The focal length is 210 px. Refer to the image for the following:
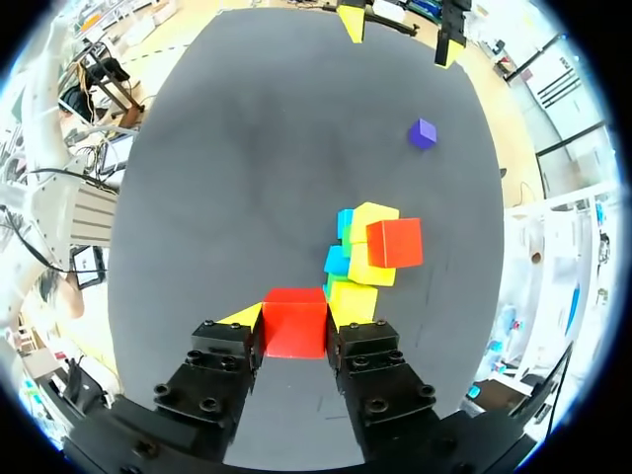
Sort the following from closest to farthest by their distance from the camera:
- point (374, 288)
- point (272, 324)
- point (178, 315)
point (272, 324)
point (374, 288)
point (178, 315)

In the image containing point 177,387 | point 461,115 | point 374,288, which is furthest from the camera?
point 461,115

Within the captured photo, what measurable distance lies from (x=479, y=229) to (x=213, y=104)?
0.46 m

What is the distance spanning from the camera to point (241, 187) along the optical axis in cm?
23.5

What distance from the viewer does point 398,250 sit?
4.71 inches

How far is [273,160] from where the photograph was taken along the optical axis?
241 millimetres

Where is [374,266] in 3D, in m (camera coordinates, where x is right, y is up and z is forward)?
(0.049, -0.025, 0.134)

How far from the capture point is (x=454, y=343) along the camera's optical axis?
238 mm

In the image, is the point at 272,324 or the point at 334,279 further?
the point at 334,279

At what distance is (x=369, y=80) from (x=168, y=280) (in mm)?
421

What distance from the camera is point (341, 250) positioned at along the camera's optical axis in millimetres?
206

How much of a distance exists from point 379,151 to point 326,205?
110 mm

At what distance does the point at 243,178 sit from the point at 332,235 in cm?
12.4

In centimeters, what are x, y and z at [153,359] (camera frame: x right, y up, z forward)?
(-21.7, -19.1, 20.1)

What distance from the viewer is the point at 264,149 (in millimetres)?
241

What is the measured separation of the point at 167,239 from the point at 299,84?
0.929ft

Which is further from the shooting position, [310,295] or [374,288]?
[374,288]

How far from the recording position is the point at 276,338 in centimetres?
8.8

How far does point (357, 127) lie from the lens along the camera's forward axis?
25.5cm

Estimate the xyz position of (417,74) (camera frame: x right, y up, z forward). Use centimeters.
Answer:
(23.0, 31.0, 28.3)

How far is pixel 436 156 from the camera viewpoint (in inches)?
10.34

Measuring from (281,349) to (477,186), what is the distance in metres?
0.39

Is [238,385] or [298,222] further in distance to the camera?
[298,222]
